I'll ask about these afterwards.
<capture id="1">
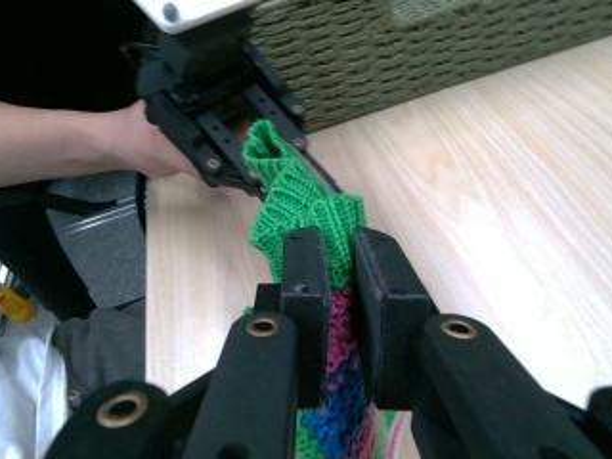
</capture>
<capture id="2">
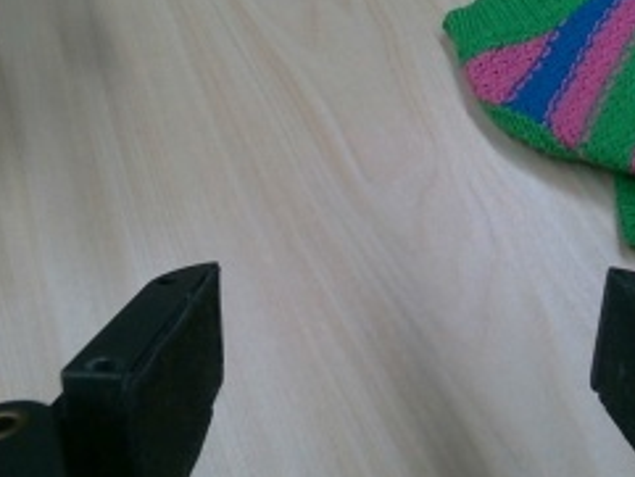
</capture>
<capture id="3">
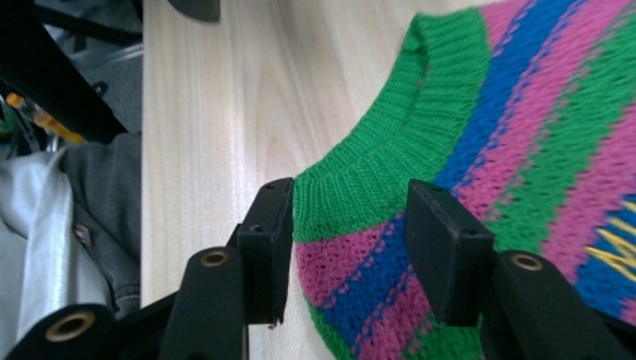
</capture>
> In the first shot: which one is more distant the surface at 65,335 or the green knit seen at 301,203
the surface at 65,335
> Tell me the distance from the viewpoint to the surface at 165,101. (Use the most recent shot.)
17.3 cm
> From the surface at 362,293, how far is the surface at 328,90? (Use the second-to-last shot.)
8.7 cm
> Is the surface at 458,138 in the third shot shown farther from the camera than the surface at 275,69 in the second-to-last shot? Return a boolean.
false
